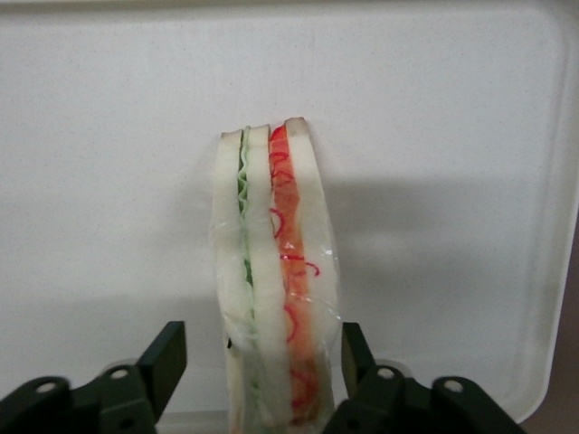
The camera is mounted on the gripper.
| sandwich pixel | [276, 298] |
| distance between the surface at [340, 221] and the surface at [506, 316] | 13 cm |
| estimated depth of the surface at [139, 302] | 21 cm |
